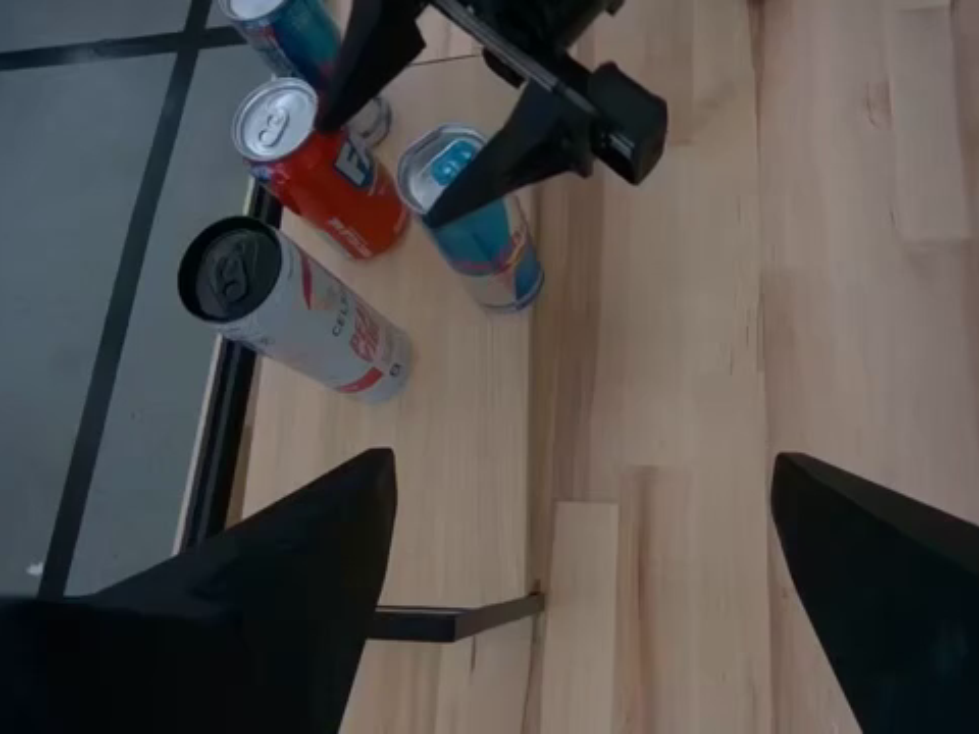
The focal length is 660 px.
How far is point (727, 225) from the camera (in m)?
0.475
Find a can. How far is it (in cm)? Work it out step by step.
Pixel: (280, 306)
Edges: (268, 355), (327, 272)
Apparent size = sqrt((327 - 268)**2 + (355 - 272)**2) = 102 px
Real size ~ 5.1 cm
Depth = focal length * real size / apparent size = 660 * 5.1 / 102 = 33.0 cm
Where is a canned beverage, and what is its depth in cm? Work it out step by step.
Pixel: (321, 172)
Edges: (248, 95), (390, 248)
Apparent size = sqrt((390 - 248)**2 + (248 - 95)**2) = 209 px
Real size ~ 12.8 cm
Depth = focal length * real size / apparent size = 660 * 12.8 / 209 = 40.4 cm
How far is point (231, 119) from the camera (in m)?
1.816
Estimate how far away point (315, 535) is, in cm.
7.2
